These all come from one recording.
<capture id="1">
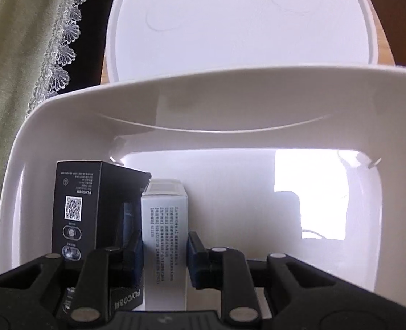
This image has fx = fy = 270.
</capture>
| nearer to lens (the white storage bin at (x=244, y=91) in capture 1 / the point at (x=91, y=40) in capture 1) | The white storage bin at (x=244, y=91) in capture 1 |
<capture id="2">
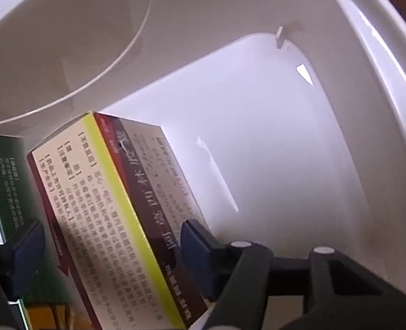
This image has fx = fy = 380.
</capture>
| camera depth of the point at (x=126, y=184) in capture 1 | 183 mm |
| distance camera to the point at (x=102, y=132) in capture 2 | 158 mm |
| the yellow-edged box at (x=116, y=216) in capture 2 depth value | 153 mm |
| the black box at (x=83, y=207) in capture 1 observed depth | 161 mm |
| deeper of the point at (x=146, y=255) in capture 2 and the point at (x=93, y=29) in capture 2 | The point at (x=93, y=29) in capture 2 |
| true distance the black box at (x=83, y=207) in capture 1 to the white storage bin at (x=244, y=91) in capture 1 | 121 mm |
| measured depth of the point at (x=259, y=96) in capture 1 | 142 mm |
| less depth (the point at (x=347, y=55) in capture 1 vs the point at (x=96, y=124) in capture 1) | The point at (x=96, y=124) in capture 1 |
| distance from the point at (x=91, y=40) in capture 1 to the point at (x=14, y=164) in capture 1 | 428 mm |
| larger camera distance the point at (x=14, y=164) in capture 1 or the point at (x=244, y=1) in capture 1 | The point at (x=244, y=1) in capture 1 |
